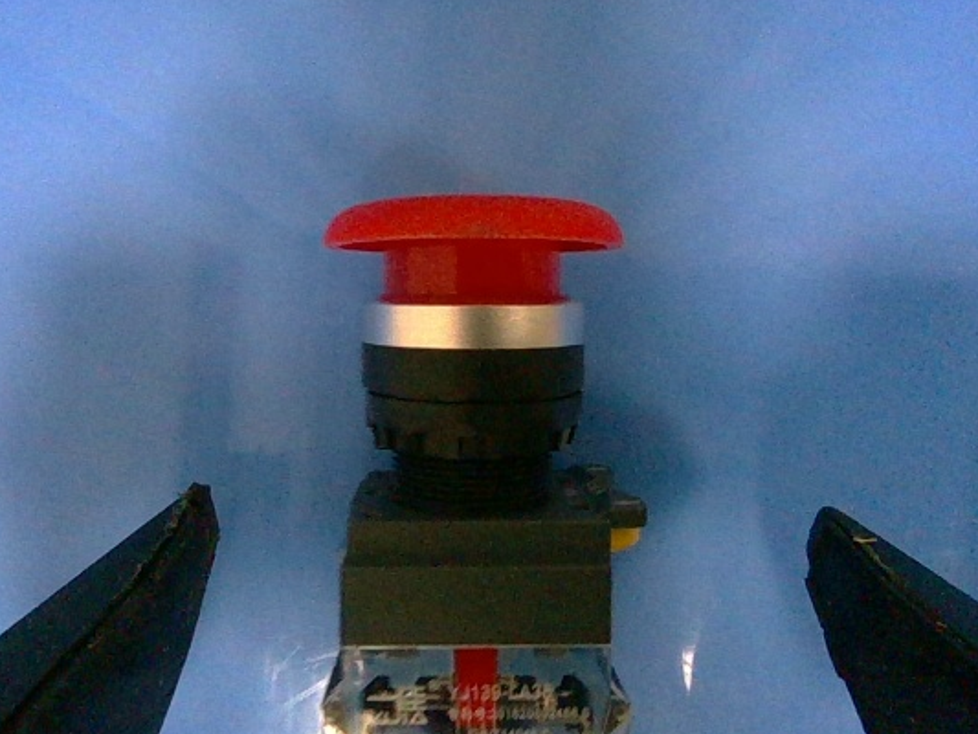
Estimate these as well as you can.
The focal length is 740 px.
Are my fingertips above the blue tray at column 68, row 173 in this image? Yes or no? No
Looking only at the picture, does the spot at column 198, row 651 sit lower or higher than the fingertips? Lower
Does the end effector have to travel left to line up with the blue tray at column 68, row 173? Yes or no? Yes
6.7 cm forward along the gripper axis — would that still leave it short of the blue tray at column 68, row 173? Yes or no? No
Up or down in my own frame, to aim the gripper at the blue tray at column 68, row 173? Up
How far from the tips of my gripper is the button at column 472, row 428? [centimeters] 1.4 cm
